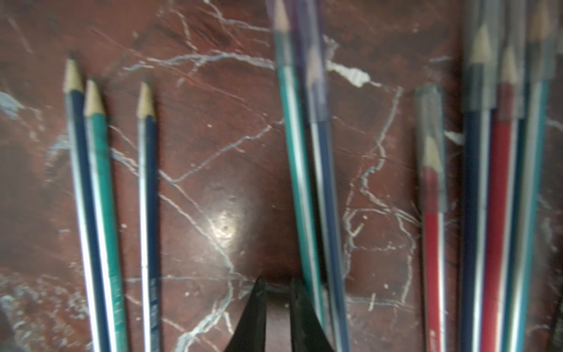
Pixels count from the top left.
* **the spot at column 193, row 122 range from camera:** 9.0 cm.
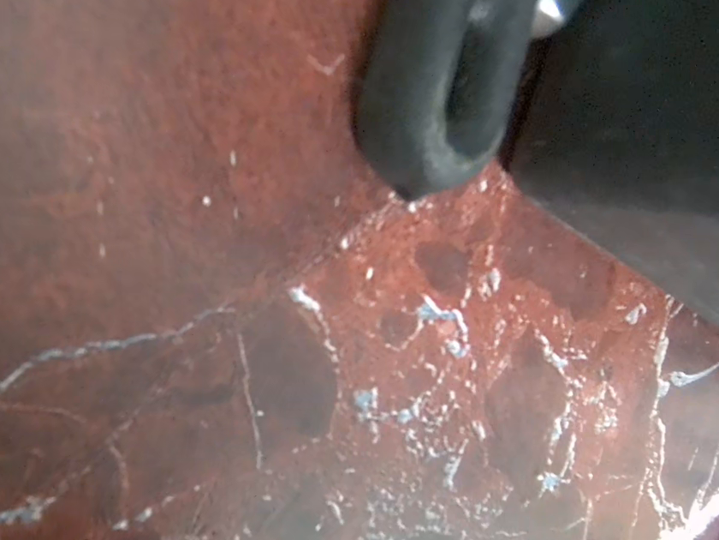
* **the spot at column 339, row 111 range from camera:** 10.3 cm.
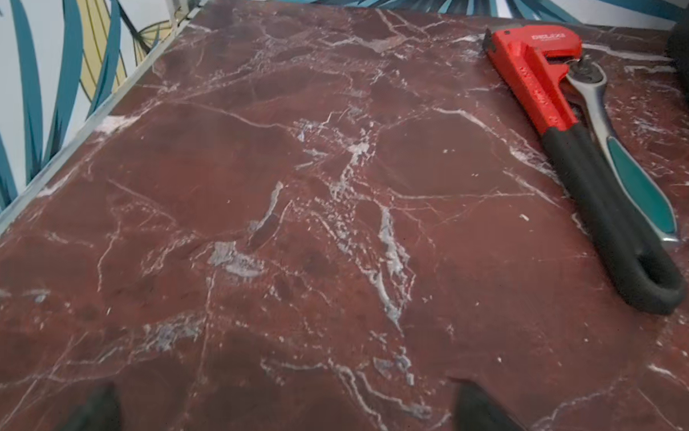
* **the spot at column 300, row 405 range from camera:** 16.6 cm.
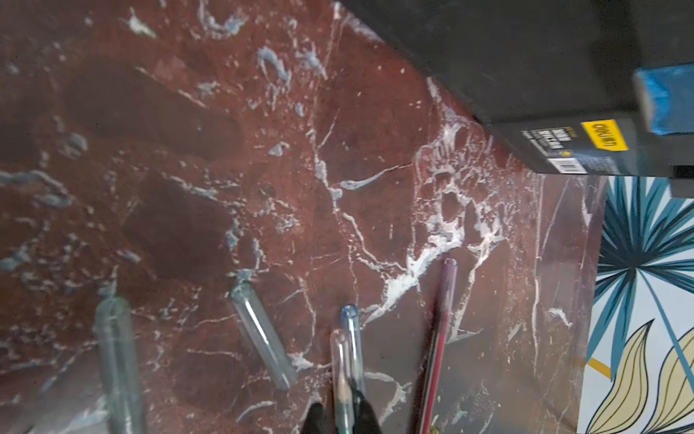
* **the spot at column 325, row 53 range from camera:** 15.8 cm.
